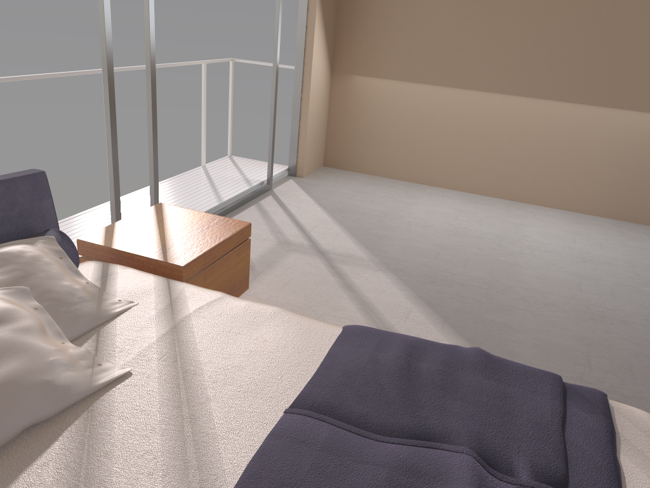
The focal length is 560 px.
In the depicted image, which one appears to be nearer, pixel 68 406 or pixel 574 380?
pixel 68 406

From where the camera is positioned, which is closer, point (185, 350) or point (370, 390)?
point (370, 390)

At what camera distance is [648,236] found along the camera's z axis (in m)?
5.06

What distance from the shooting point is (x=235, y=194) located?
4896 mm

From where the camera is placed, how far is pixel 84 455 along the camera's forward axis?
1365mm

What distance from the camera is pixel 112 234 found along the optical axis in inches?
103

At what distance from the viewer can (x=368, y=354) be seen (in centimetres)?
183

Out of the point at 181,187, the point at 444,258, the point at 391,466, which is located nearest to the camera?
the point at 391,466

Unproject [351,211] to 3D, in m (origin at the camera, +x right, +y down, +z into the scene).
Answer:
(0.23, -0.28, 4.97)

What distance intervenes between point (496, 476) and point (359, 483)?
0.34 metres

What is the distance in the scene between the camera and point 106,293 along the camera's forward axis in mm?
2055

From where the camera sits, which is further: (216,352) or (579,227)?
(579,227)

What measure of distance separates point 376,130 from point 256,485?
199 inches

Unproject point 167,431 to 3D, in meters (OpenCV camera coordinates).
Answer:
(-0.41, 0.49, 1.47)

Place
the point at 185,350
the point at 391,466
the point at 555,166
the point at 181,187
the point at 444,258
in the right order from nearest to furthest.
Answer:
the point at 391,466
the point at 185,350
the point at 444,258
the point at 181,187
the point at 555,166

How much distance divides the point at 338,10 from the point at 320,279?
10.9 ft

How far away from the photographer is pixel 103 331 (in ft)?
6.12

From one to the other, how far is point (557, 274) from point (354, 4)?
334cm

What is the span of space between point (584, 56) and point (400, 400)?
4599 mm

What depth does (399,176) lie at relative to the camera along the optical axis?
6.06 m

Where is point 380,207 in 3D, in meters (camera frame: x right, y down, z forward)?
(0.51, -0.33, 5.16)

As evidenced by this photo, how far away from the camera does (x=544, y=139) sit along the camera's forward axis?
543 cm

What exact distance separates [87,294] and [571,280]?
3.30 metres
